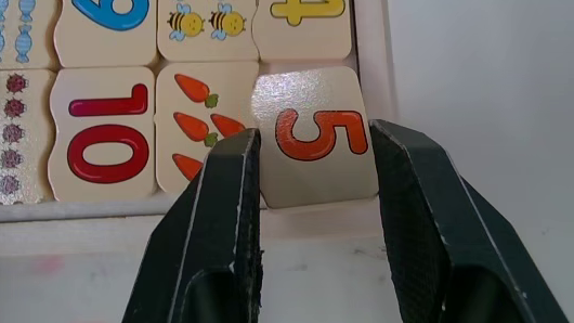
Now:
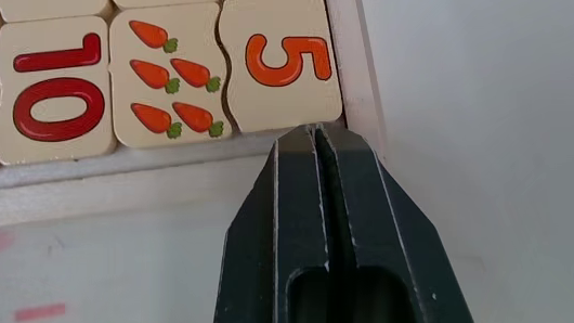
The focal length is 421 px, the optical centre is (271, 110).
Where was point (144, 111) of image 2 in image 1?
[184, 161]
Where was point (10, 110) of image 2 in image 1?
[65, 151]
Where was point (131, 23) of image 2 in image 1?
[176, 76]
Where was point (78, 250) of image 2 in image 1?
[119, 280]
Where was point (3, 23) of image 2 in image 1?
[61, 68]
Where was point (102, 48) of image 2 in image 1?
[149, 98]
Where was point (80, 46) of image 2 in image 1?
[129, 95]
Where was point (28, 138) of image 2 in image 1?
[80, 178]
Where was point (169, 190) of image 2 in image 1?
hidden
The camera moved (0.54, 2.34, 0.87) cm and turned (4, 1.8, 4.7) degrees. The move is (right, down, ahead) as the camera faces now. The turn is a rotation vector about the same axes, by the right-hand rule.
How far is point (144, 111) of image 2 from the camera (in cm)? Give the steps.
Same point in image 1: (184, 161)
Lens distortion: small
With the camera's turn undone = (184, 161) rotated by (-4, -1.8, -4.7) degrees = (175, 199)
Parallax in y = 199 − 111 = 88 px
Pixels from centre = 199 − 110 = 89 px
Depth = (focal length × move down − pixels from centre × move ahead) ÷ parallax = (421 × 2.34 − 89 × 0.87) ÷ 88 = (985.14 − 77.43) ÷ 88 = 907.71 ÷ 88 = 10.3 cm
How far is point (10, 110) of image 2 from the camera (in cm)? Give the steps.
Same point in image 1: (65, 151)
Lens distortion: small
With the camera's turn undone = (65, 151) rotated by (-4, -1.8, -4.7) degrees = (51, 200)
Parallax in y = 200 − 110 = 90 px
Pixels from centre = 200 − 110 = 90 px
Depth = (focal length × move down − pixels from centre × move ahead) ÷ parallax = (421 × 2.34 − 90 × 0.87) ÷ 90 = (985.14 − 78.3) ÷ 90 = 906.84 ÷ 90 = 10.1 cm
